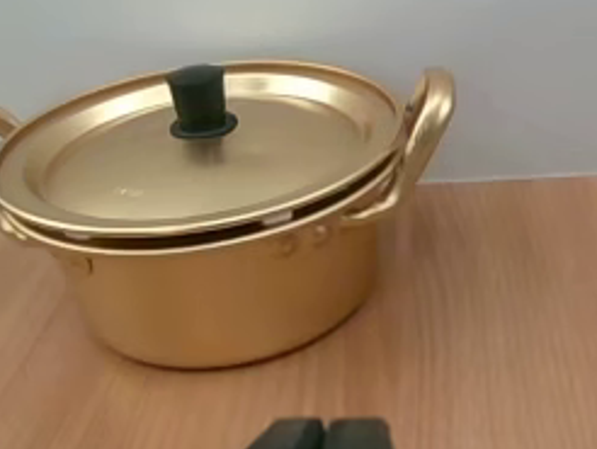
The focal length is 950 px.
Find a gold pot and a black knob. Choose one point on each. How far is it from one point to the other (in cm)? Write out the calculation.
Gold pot: pixel (222, 297), depth ≈ 34.3 cm
Black knob: pixel (200, 100), depth ≈ 37.6 cm
Offset across the image ≈ 7.7 cm
Depth offset = 37.6 - 34.3 = 3.3 cm
Total distance = sqrt(offset across the image^2 + depth offset^2) = sqrt(7.7^2 + 3.3^2) = 8.4 cm
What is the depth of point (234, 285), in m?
0.34
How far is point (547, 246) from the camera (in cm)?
43.9
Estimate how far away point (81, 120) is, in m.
0.41
